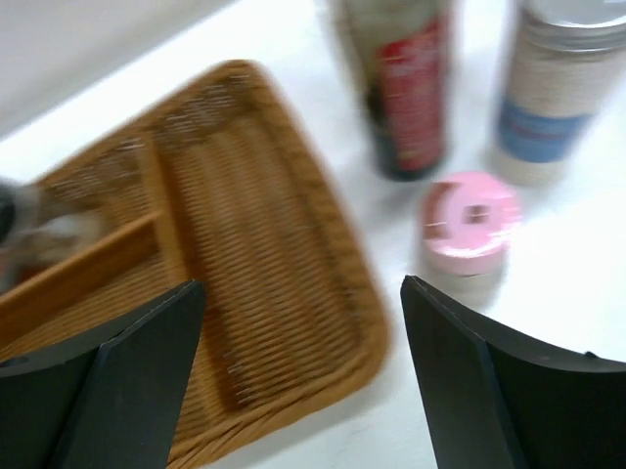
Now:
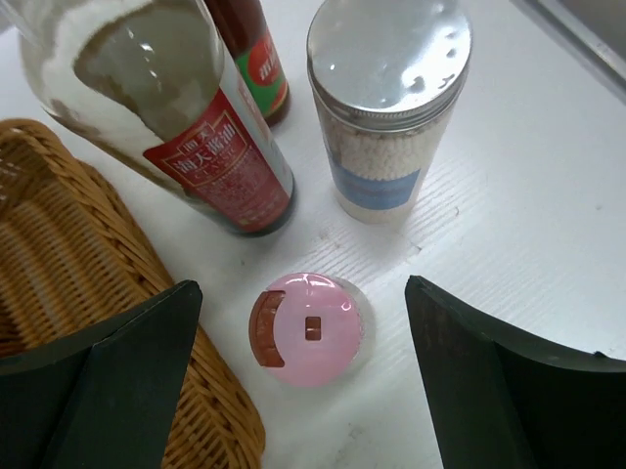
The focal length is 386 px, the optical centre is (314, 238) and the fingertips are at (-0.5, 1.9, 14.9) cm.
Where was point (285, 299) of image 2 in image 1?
[462, 188]
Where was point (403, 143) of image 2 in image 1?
[583, 69]
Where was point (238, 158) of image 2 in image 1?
[426, 83]
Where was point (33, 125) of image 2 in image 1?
[251, 64]
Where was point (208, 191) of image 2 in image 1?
[395, 105]
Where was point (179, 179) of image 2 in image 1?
[382, 86]
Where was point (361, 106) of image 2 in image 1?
[561, 23]
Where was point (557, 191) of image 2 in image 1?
out of view
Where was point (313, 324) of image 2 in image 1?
[483, 211]
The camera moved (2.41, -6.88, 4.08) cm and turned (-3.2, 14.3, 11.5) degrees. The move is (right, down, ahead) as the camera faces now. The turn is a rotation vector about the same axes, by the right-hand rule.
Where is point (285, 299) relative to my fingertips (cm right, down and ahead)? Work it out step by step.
Match in image 1: (462, 188)
Lens distortion: small
With the camera's turn undone = (462, 188) rotated by (3.2, -14.3, -11.5) degrees = (347, 152)
Disparity in y = 152 − 299 = -147 px
Pixels from centre = 152 − 238 = -86 px
Depth = (focal length × move down − pixels from centre × move ahead) / disparity = (386 × (-6.88) − (-86) × 4.08) / (-147) = (-2655.68 − (-350.88)) / (-147) = -2304.8 / (-147) = 15.7 cm
Right of the camera = (x − centre x) × depth / focal length = (285 − 314) × 15.7 / 386 = -1.2 cm
Down from the camera = (y − centre y) × depth / focal length = (299 − 238) × 15.7 / 386 = 2.5 cm
From the fingertips = (right, down, depth) − fingertips = (-1.2, 2.5, 15.7) − (-0.5, 1.9, 14.9) = (-0.7, 0.6, 0.8) cm
Would closing now pinch that exact spot? yes
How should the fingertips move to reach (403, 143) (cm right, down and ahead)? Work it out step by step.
Match in image 1: (583, 69)
Lens distortion: small
With the camera's turn undone = (583, 69) rotated by (3.2, -14.3, -11.5) degrees = (429, 27)
Disparity in y = 27 − 143 = -116 px
Pixels from centre = 27 − 238 = -211 px
Depth = (focal length × move down − pixels from centre × move ahead) / disparity = (386 × (-6.88) − (-211) × 4.08) / (-116) = (-2655.68 − (-860.88)) / (-116) = -1794.8 / (-116) = 15.5 cm
Right of the camera = (x − centre x) × depth / focal length = (403 − 314) × 15.5 / 386 = 3.6 cm
Down from the camera = (y − centre y) × depth / focal length = (143 − 238) × 15.5 / 386 = -3.8 cm
From the fingertips = (right, down, depth) − fingertips = (3.6, -3.8, 15.5) − (-0.5, 1.9, 14.9) = (4.1, -5.7, 0.6) cm
Would closing now pinch that exact spot? no
